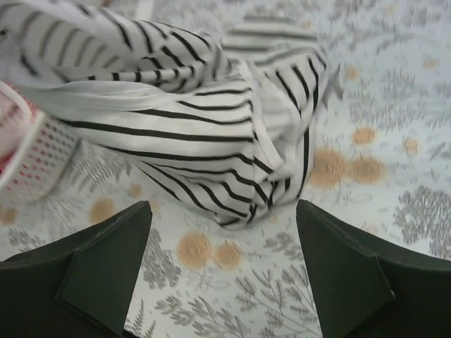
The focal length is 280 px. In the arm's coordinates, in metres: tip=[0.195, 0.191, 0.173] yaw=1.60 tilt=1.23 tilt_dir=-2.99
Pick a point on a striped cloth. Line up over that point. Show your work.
Striped cloth: at (213, 119)
Going straight down, the gripper lands at: (274, 238)
Offset right in the picture: about -0.022 m
Offset up in the picture: about 0.079 m
Picture right, in the arm's axes = (cos(yaw), sin(yaw)) = (cos(1.60), sin(1.60)) = (-0.029, 1.000)
Picture up, in the arm's axes = (-sin(yaw), cos(yaw)) = (-1.000, -0.029)
Move = offset right * picture right + offset up * picture up = -0.022 * (-0.029, 1.000) + 0.079 * (-1.000, -0.029) = (-0.078, -0.024) m
Target = tip + move = (0.195, 0.191) + (-0.078, -0.024) = (0.117, 0.167) m
Distance to move = sqrt((-0.078)^2 + (-0.024)^2) = 0.082 m
Lined up before the move (within 0.02 m)? 0.082 >= 0.02, so no
